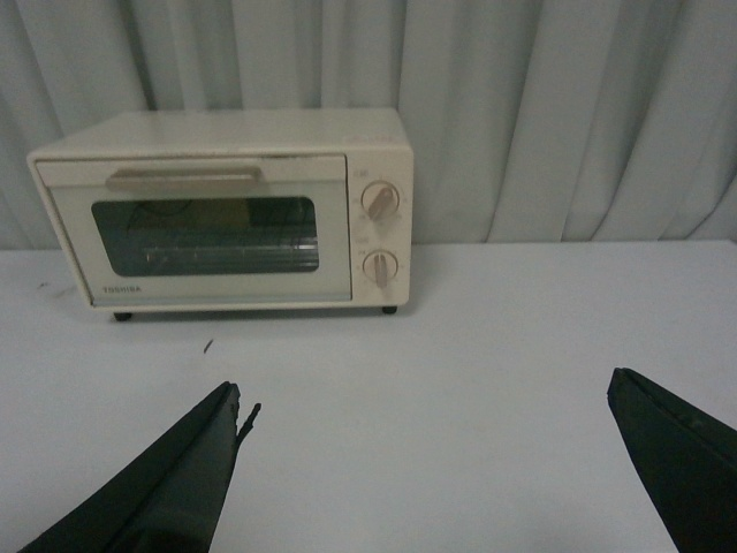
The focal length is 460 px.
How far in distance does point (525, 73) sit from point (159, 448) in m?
0.573

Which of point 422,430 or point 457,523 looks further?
point 422,430

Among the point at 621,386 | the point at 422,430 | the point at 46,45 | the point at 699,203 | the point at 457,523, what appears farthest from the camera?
the point at 699,203

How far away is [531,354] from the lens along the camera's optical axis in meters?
0.501

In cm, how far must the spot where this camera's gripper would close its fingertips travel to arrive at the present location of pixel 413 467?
31.0

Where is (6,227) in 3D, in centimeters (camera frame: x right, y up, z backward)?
(-50.8, 7.6, -63.5)

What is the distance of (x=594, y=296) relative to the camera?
0.612 metres

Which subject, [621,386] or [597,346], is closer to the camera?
[621,386]

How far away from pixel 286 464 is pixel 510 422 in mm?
204

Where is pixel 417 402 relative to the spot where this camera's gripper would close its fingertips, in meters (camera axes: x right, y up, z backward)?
(0.038, -0.093, -0.340)

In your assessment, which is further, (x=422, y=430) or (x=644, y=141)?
(x=644, y=141)

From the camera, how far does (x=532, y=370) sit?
478 millimetres

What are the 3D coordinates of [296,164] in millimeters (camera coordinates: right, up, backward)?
(-67, 109, -424)

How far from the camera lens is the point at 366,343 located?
0.511 meters

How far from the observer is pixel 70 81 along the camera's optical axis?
0.513 metres

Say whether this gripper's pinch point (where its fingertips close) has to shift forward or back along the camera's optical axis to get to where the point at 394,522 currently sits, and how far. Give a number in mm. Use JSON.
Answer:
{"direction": "forward", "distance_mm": 237}

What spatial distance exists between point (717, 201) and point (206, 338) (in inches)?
28.34

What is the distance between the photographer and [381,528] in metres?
0.334

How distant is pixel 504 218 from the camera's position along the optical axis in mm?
618

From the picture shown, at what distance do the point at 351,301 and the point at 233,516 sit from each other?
0.786ft

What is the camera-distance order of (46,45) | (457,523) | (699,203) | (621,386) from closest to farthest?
(621,386), (457,523), (46,45), (699,203)

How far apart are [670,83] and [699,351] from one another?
310mm

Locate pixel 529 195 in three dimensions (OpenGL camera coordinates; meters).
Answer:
(0.210, 0.114, -0.602)

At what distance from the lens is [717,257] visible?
2.282 ft

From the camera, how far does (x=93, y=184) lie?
1.406 feet

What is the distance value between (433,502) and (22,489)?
0.325 metres

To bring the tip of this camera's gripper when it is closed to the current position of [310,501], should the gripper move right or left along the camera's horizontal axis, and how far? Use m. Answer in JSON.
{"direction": "left", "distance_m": 0.053}
